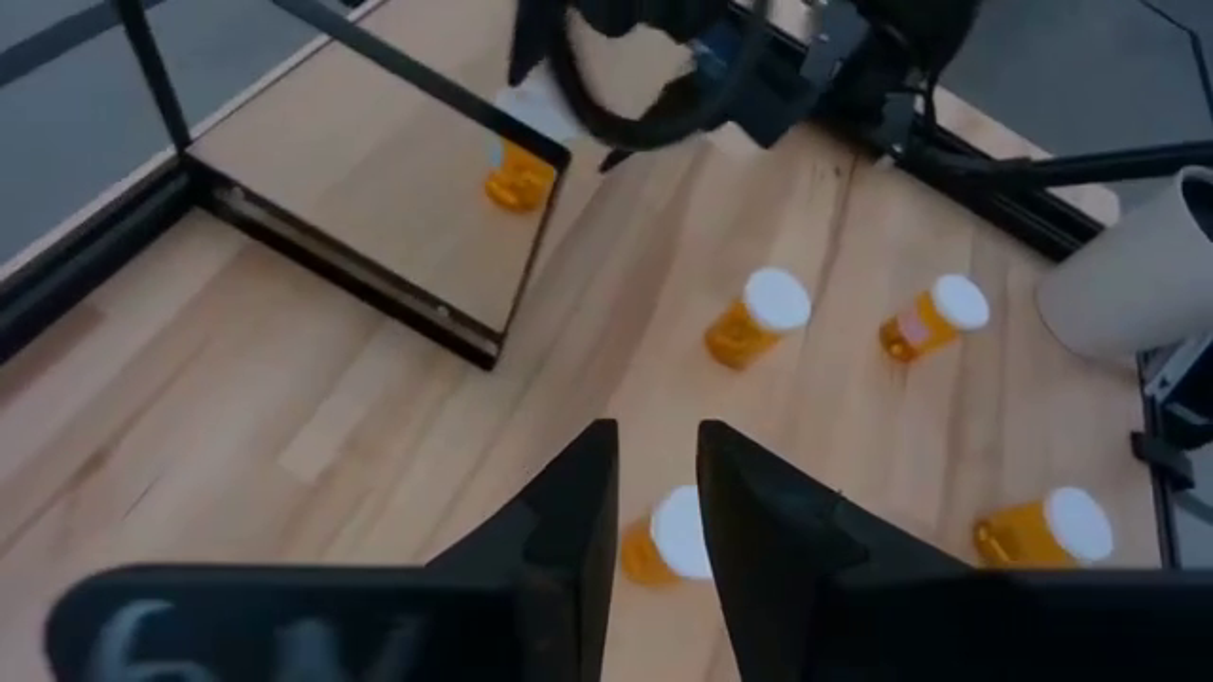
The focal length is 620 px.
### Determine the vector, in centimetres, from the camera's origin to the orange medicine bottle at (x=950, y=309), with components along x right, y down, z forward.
24.3, -2.7, 43.7

